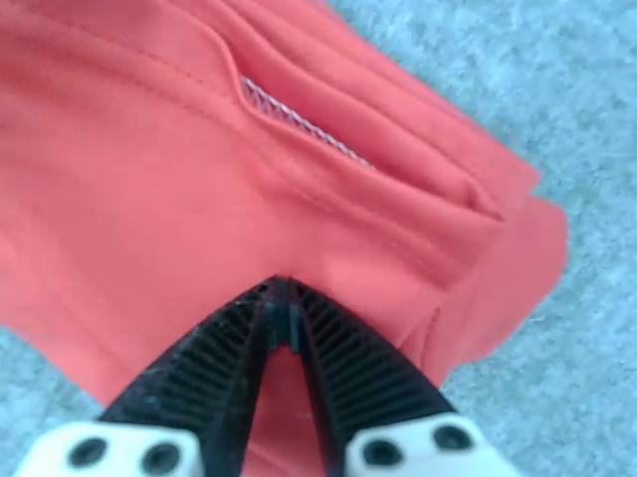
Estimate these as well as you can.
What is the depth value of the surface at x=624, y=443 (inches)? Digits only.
6.5
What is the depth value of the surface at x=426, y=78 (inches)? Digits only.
4.6
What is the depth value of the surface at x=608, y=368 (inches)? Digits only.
6.1
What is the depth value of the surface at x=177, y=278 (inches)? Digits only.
4.9
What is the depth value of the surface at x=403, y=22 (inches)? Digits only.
4.4
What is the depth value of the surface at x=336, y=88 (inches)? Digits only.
4.4
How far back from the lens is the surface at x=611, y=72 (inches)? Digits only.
4.9
